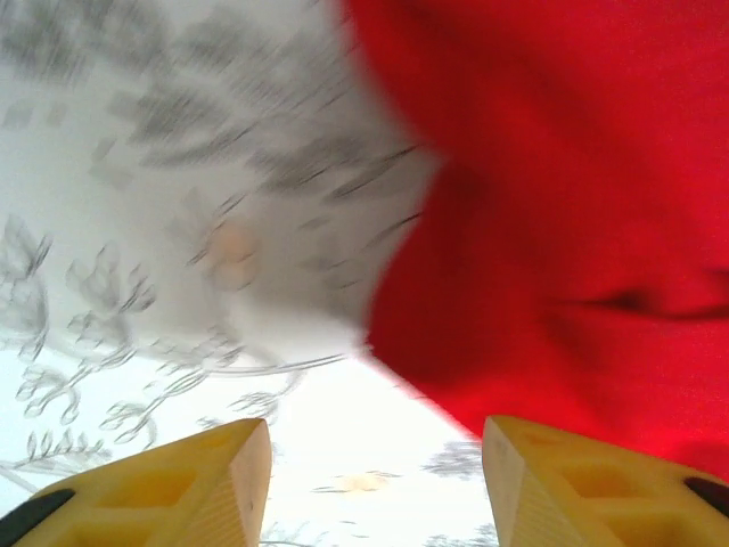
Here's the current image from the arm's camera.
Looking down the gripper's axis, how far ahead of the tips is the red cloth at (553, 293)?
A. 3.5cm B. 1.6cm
A. 3.5cm
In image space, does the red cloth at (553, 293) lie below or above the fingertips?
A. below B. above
B. above
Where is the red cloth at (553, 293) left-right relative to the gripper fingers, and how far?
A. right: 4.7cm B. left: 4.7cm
A. right: 4.7cm
